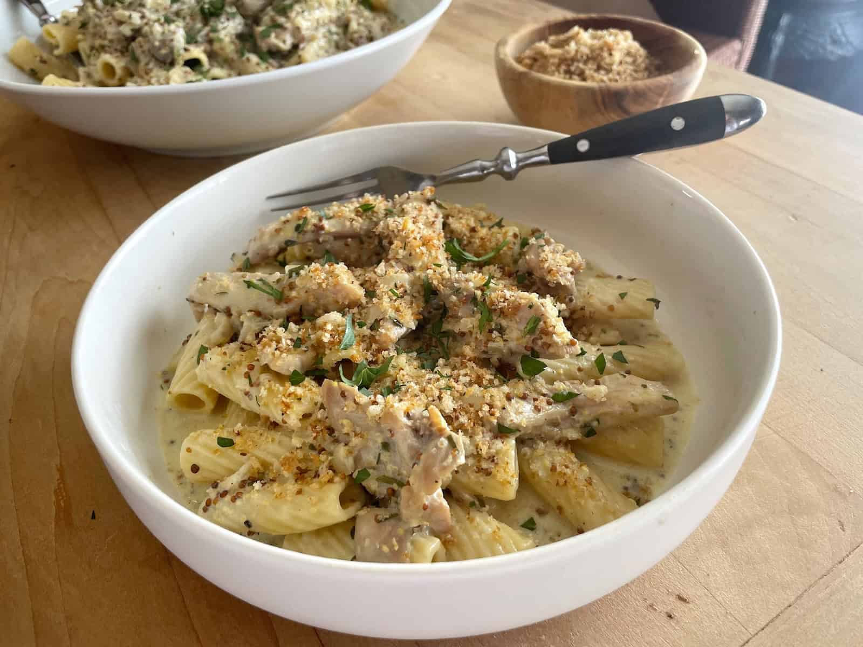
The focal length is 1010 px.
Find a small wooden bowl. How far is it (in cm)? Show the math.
Position in the image: (596, 97)
Edge pixels: (501, 88), (705, 62)
Size in pixels = √((705 - 501)² + (88 - 62)²) = 206 px
Actual size ≈ 9.2 cm
Distance from the camera = focal length · actual size / size in pixels = 1010 · 9.2 / 206 = 45.1 cm
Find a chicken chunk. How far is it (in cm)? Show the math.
Position in the image: (584, 407)
Edge pixels: (500, 416), (672, 397)
Size in pixels = √((672 - 500)² + (416 - 397)²) = 173 px
Actual size ≈ 5.4 cm
Distance from the camera = focal length · actual size / size in pixels = 1010 · 5.4 / 173 = 31.5 cm
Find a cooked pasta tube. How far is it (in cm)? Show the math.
Position in the image: (283, 496)
Edge pixels: (200, 507), (362, 491)
Size in pixels = √((362 - 200)² + (507 - 491)²) = 163 px
Actual size ≈ 4.7 cm
Distance from the camera = focal length · actual size / size in pixels = 1010 · 4.7 / 163 = 29.1 cm
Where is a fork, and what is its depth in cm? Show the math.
Position in the image: (567, 149)
Edge pixels: (267, 198), (764, 108)
Size in pixels = √((764 - 267)² + (198 - 108)²) = 505 px
Actual size ≈ 18.4 cm
Distance from the camera = focal length · actual size / size in pixels = 1010 · 18.4 / 505 = 36.8 cm
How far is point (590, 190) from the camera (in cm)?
38.8
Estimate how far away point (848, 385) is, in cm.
34.1
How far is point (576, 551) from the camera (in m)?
0.24
